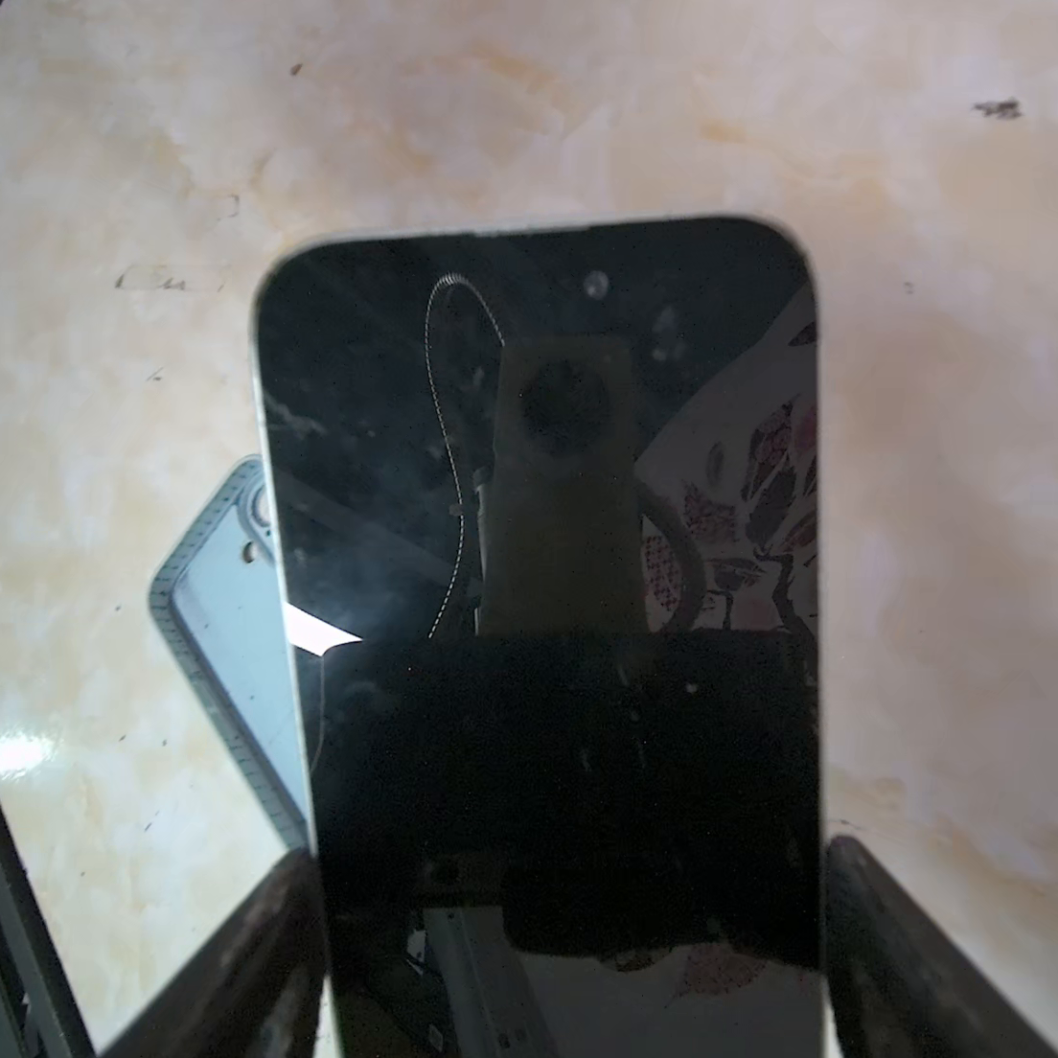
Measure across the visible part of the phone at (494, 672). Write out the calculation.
Real span ≈ 6.9 cm
Opposite edges: (296, 679), (817, 661)
Span in the image = √((817 - 296)² + (679 - 661)²) = 521 px
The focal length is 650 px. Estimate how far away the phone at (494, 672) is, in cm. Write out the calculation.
Distance = focal length · real span / span in the image = 650 · 6.9 / 521 = 8.6 cm
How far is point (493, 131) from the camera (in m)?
0.254
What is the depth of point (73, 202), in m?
0.335
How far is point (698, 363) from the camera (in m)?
0.082
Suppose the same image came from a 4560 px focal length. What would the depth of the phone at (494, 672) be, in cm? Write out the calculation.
Distance = focal length · real span / span in the image = 4560 · 6.9 / 521 = 60.4 cm
